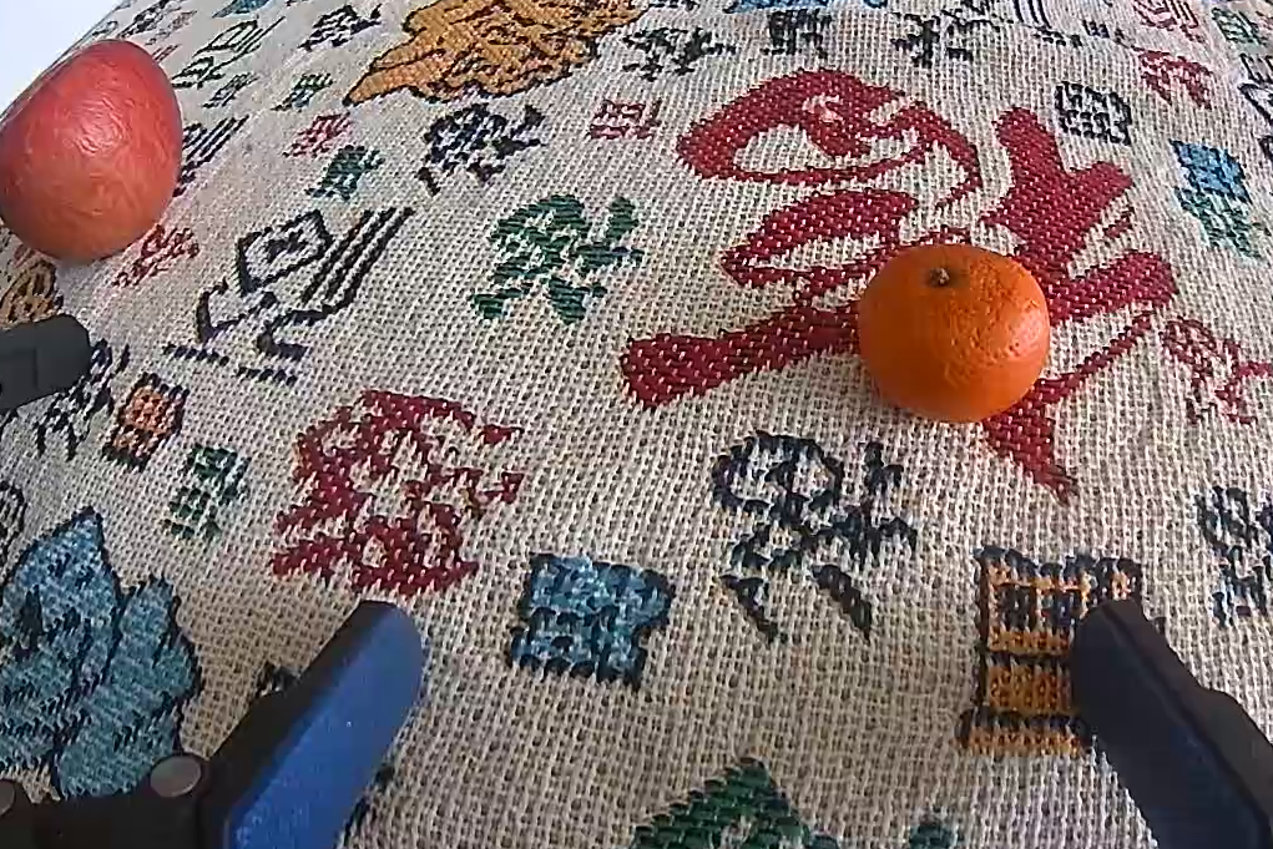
| estimated 3D distance, the orange tangerine at pixel [956, 334] to the beige woven cloth at pixel [731, 129] (cm) | 10 |
| camera proximity the beige woven cloth vs the orange tangerine | orange tangerine |
| the orange tangerine width estimate (cm) | 3 |
